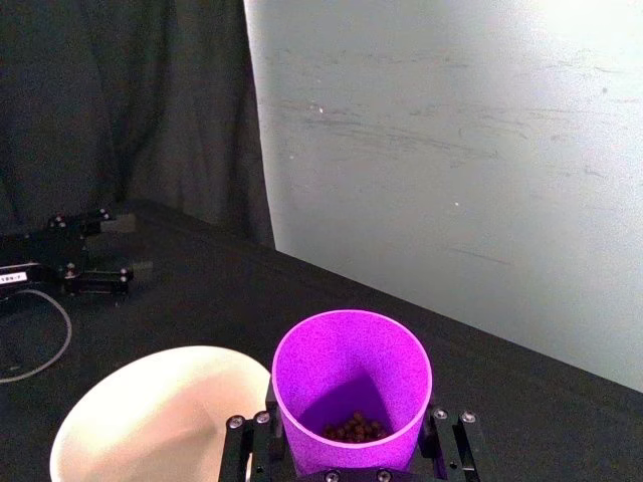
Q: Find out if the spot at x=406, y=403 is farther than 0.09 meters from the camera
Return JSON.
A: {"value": true}
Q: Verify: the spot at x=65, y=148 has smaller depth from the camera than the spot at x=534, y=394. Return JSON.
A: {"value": false}
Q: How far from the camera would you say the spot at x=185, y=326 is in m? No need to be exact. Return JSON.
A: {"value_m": 0.46}
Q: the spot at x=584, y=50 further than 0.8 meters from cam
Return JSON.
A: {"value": false}
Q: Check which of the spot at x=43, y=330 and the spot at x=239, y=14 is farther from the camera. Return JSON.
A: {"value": "spot at x=239, y=14"}
